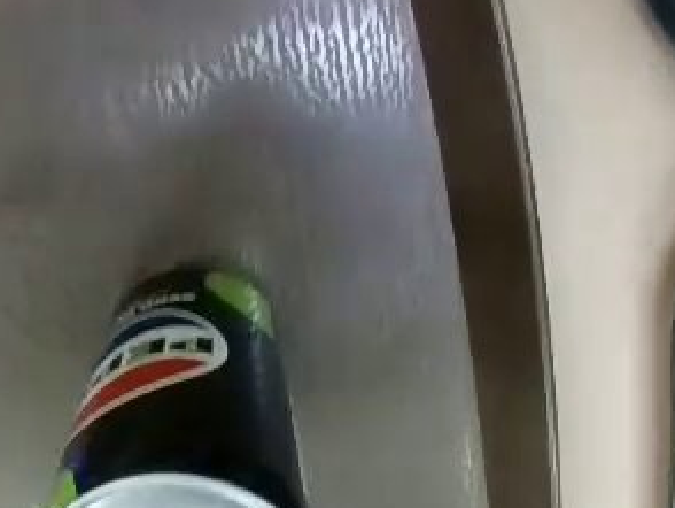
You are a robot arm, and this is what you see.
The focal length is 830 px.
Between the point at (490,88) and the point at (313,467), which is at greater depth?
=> point at (313,467)
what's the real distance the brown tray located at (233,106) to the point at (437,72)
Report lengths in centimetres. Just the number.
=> 5.7
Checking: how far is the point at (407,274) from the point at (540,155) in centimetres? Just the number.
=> 5.3
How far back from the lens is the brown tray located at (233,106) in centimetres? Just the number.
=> 22.7
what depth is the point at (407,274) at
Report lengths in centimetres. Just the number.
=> 24.6
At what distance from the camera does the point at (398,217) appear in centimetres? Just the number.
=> 24.1
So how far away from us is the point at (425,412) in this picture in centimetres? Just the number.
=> 25.9
